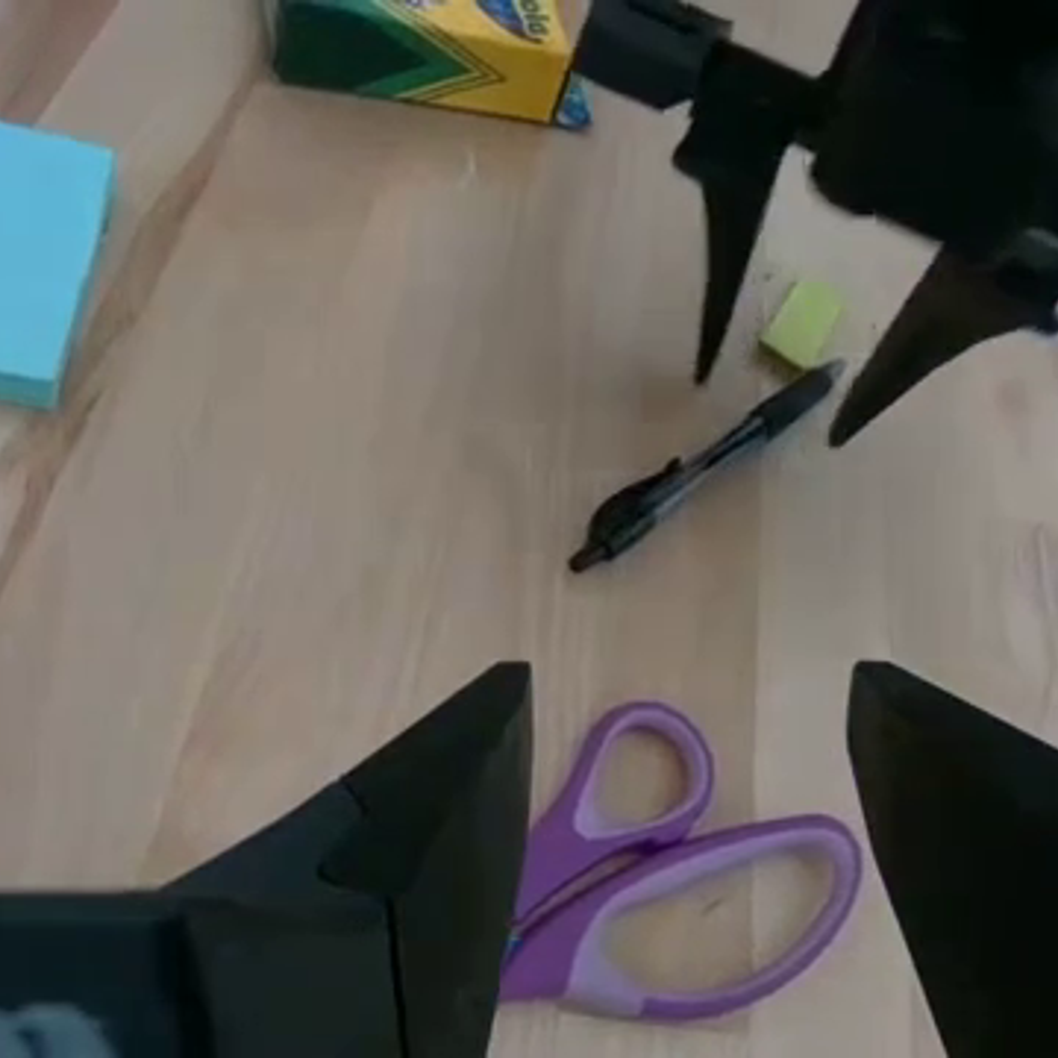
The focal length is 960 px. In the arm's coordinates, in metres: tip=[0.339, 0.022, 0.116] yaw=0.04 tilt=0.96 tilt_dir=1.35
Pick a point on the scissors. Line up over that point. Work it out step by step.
Scissors: pixel (556, 968)
Going straight down, the gripper lands at: (447, 901)
Gap right in the picture ~ 0.025 m
Gap up in the picture ~ -0.013 m
Picture right, in the arm's axes = (cos(yaw), sin(yaw)) = (cos(0.04), sin(0.04)) = (0.999, 0.040)
Picture up, in the arm's axes = (-sin(yaw), cos(yaw)) = (-0.040, 0.999)
Move = gap right * picture right + gap up * picture up = 0.025 * (0.999, 0.040) + (-0.013) * (-0.040, 0.999) = (0.025, -0.012) m
Target = tip + move = (0.339, 0.022) + (0.025, -0.012) = (0.364, 0.010) m
Length of the move = sqrt(0.025**2 + (-0.012)**2) = 0.028 m
Lined up before moving (within 0.02 m)? 0.028 >= 0.02, so no
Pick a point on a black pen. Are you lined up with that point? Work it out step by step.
Black pen: pixel (636, 509)
Going straight down, the gripper lands at: (447, 901)
Gap right in the picture ~ 0.044 m
Gap up in the picture ~ 0.110 m
Picture right, in the arm's axes = (cos(yaw), sin(yaw)) = (cos(0.04), sin(0.04)) = (0.999, 0.040)
Picture up, in the arm's axes = (-sin(yaw), cos(yaw)) = (-0.040, 0.999)
Move = gap right * picture right + gap up * picture up = 0.044 * (0.999, 0.040) + 0.110 * (-0.040, 0.999) = (0.040, 0.112) m
Target = tip + move = (0.339, 0.022) + (0.040, 0.112) = (0.379, 0.134) m
Length of the move = sqrt(0.040**2 + 0.112**2) = 0.119 m
Lined up (within 0.02 m)? 0.119 >= 0.02, so no
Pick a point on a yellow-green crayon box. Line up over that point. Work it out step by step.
Yellow-green crayon box: pixel (448, 54)
Going straight down, the gripper lands at: (447, 901)
Gap right in the picture ~ -0.030 m
Gap up in the picture ~ 0.261 m
Picture right, in the arm's axes = (cos(yaw), sin(yaw)) = (cos(0.04), sin(0.04)) = (0.999, 0.040)
Picture up, in the arm's axes = (-sin(yaw), cos(yaw)) = (-0.040, 0.999)
Move = gap right * picture right + gap up * picture up = -0.030 * (0.999, 0.040) + 0.261 * (-0.040, 0.999) = (-0.040, 0.260) m
Target = tip + move = (0.339, 0.022) + (-0.040, 0.260) = (0.299, 0.282) m
Length of the move = sqrt((-0.040)**2 + 0.260**2) = 0.263 m
Lined up before moving (within 0.02 m)? 0.263 >= 0.02, so no
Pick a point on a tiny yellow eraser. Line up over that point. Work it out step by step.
Tiny yellow eraser: pixel (800, 333)
Going straight down, the gripper lands at: (447, 901)
Gap right in the picture ~ 0.109 m
Gap up in the picture ~ 0.200 m
Picture right, in the arm's axes = (cos(yaw), sin(yaw)) = (cos(0.04), sin(0.04)) = (0.999, 0.040)
Picture up, in the arm's axes = (-sin(yaw), cos(yaw)) = (-0.040, 0.999)
Move = gap right * picture right + gap up * picture up = 0.109 * (0.999, 0.040) + 0.200 * (-0.040, 0.999) = (0.101, 0.204) m
Target = tip + move = (0.339, 0.022) + (0.101, 0.204) = (0.440, 0.226) m
Length of the move = sqrt(0.101**2 + 0.204**2) = 0.228 m
Lined up before moving (within 0.02 m)? 0.228 >= 0.02, so no
